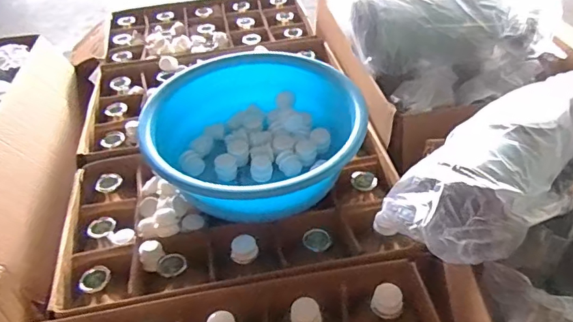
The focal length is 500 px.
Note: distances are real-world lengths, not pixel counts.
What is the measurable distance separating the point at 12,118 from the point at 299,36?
0.71 metres

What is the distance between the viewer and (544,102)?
28.77 inches

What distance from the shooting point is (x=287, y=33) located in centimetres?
136.0

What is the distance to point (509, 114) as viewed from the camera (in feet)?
2.34

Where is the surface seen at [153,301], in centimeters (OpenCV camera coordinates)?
(-19.2, 20.4, 71.9)

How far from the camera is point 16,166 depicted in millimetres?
955

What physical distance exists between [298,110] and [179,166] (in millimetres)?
255

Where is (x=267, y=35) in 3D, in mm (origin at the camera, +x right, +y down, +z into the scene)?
(-52, -347, 1370)

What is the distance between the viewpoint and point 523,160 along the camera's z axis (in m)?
0.63

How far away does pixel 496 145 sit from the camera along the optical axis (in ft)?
2.14

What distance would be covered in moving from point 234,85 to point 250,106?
0.173 feet

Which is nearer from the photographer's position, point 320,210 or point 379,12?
point 320,210

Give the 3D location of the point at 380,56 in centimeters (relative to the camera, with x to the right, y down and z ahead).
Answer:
(19.1, -21.0, 100.2)

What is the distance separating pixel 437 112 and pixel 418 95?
0.274ft

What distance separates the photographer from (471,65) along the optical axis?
1093 mm

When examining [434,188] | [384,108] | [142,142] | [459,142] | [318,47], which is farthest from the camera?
[318,47]

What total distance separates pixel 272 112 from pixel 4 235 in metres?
0.54

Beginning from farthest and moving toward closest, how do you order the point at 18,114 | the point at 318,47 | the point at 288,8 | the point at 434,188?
1. the point at 288,8
2. the point at 318,47
3. the point at 18,114
4. the point at 434,188

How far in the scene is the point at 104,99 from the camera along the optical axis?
1187 mm

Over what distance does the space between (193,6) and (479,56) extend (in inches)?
35.19

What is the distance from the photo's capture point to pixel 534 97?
2.459 ft

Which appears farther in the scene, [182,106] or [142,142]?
[182,106]

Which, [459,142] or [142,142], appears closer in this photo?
[459,142]
